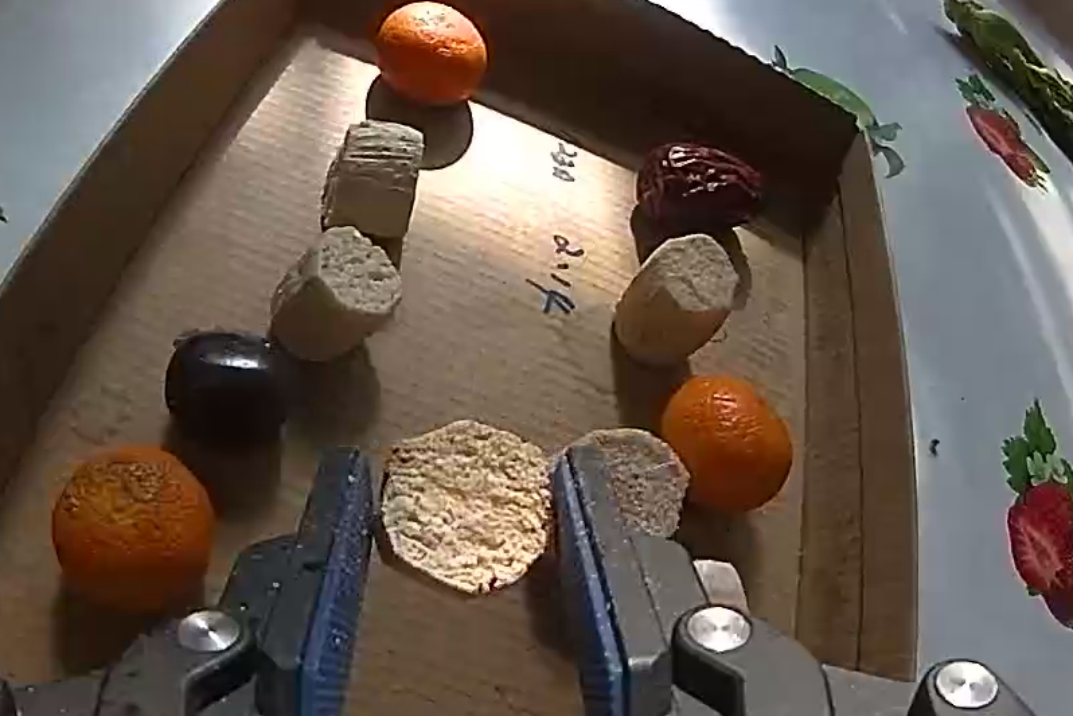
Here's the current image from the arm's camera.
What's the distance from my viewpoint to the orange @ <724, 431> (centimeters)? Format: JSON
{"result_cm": 18.3}

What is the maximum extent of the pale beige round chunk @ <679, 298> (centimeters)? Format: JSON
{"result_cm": 3.7}

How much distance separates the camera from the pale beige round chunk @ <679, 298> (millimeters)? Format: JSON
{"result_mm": 200}

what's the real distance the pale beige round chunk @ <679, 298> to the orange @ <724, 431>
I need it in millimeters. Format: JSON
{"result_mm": 35}

